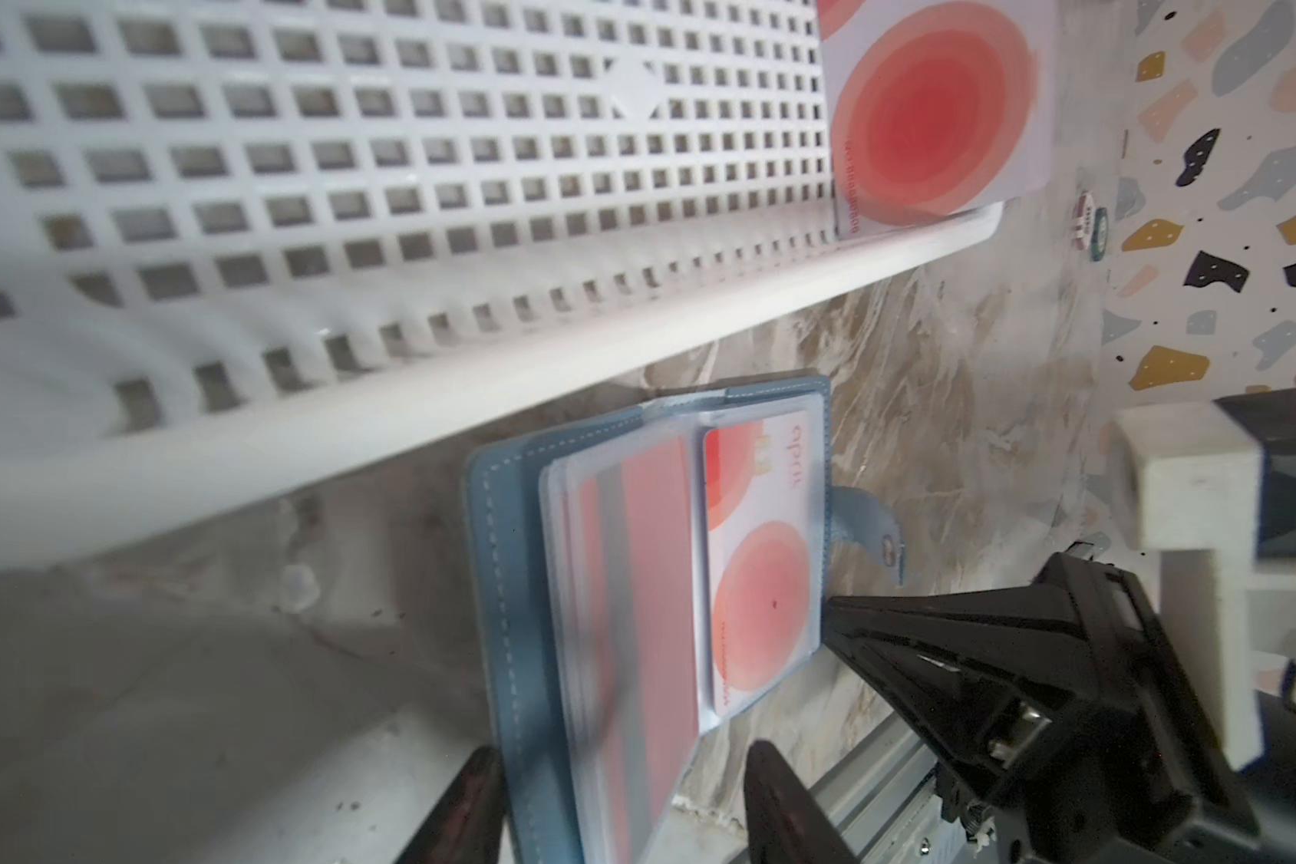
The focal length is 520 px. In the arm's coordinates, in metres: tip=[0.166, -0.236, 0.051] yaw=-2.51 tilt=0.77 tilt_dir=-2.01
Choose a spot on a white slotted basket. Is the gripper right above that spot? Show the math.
White slotted basket: pixel (272, 238)
Spot straight below the gripper: (580, 750)
Offset right in the image ≈ -0.042 m
Offset up in the image ≈ 0.089 m
Image right, in the arm's axes = (cos(yaw), sin(yaw)) = (cos(-2.51), sin(-2.51)) = (-0.807, -0.590)
Image up, in the arm's axes = (-sin(yaw), cos(yaw)) = (0.590, -0.807)
Move = offset right * image right + offset up * image up = -0.042 * (-0.807, -0.590) + 0.089 * (0.590, -0.807) = (0.086, -0.047) m
New position = tip + move = (0.166, -0.236) + (0.086, -0.047) = (0.252, -0.283) m
Length of the move = sqrt(0.086^2 + (-0.047)^2) = 0.098 m
Lined up (within 0.02 m)? 0.098 >= 0.02, so no
